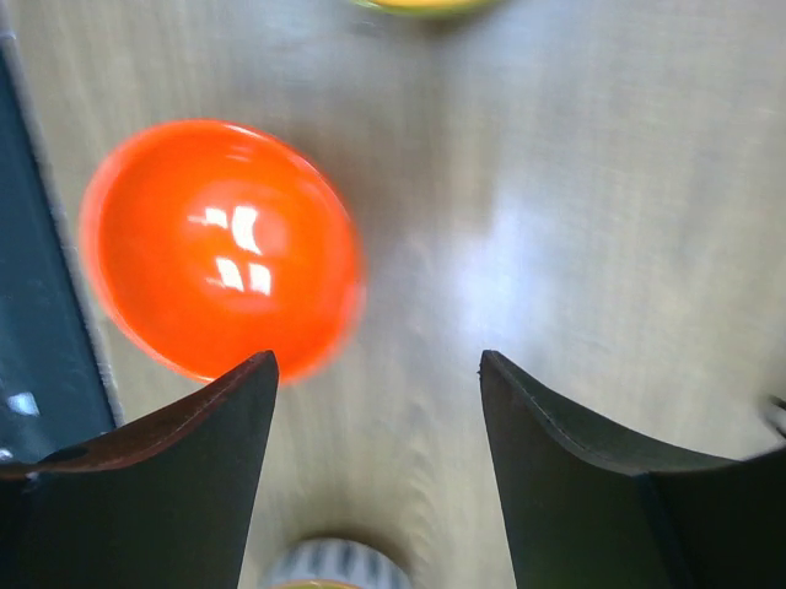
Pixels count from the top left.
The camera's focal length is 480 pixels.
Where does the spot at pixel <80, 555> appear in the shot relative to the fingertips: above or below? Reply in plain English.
In the shot, the spot at pixel <80, 555> is below the fingertips.
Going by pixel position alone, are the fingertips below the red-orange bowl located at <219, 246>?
Yes.
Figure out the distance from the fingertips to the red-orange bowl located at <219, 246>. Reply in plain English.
Measured at the fingertips, my distance to the red-orange bowl located at <219, 246> is 0.11 m.
